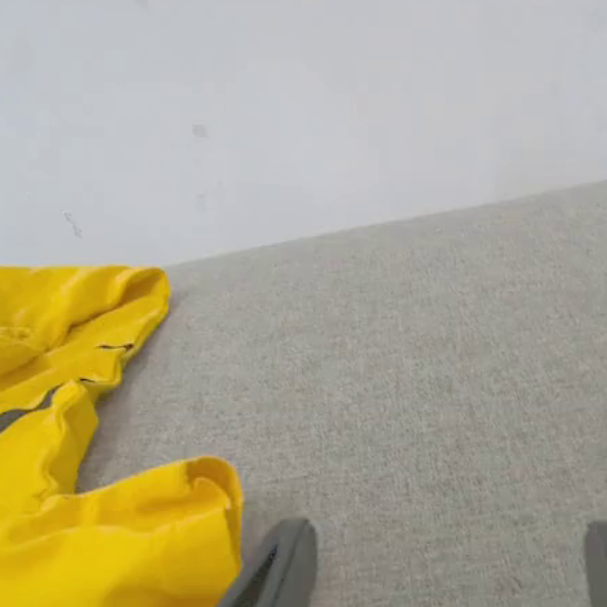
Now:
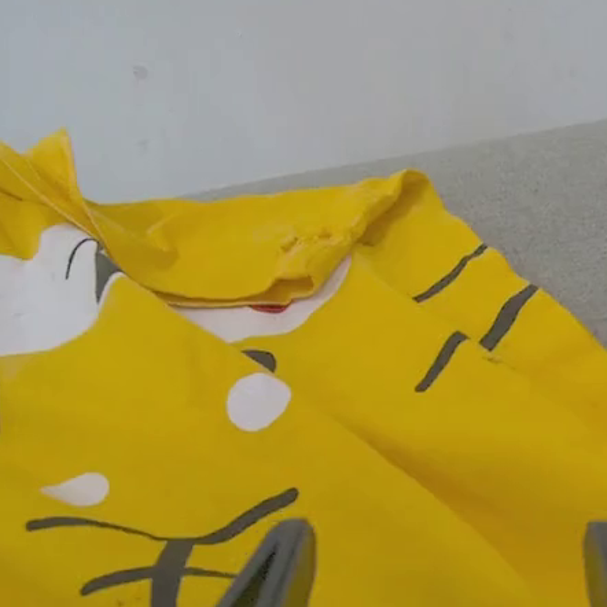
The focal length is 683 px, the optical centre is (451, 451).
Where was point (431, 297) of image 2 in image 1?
moved
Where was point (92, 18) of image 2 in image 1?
[156, 82]
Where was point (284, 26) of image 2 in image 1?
[338, 87]
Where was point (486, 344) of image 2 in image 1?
moved
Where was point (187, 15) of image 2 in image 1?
[245, 78]
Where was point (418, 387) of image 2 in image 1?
moved
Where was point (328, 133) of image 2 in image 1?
[378, 186]
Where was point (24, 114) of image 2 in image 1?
[89, 173]
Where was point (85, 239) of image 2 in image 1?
moved
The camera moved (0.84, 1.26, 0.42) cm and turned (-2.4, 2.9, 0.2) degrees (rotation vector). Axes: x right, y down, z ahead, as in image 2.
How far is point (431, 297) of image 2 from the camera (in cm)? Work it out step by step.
Match in image 1: it moved, so can't triangulate
Estimated depth: about 24.0 cm
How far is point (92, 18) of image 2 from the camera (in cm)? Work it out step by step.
Match in image 1: (156, 82)
Lens distortion: too large to triangulate
Estimated depth: about 45.0 cm
